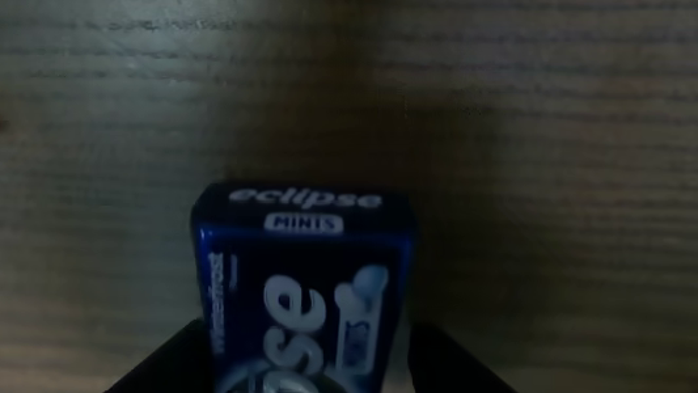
distance from the dark blue mint box at (301, 277) to the spot at (692, 222)?
1: 40 millimeters
2: 85 millimeters
2
Estimate, in the real 3D scene, the distance from the spot at (622, 347) to the spot at (236, 56).
1: 164 millimeters
2: 111 millimeters
2
Tell me the distance from the camera to the spot at (692, 222).
1: 147 millimeters
2: 95 millimeters
3: 225 millimeters
4: 62 millimeters
2
Estimate the real-world distance between the spot at (193, 56) and the spot at (21, 282).
1: 68 millimeters
2: 105 millimeters
1
I'd like the distance from the camera to the dark blue mint box at (301, 277).
1: 34 millimeters
2: 8 millimeters
3: 68 millimeters
4: 17 millimeters
3
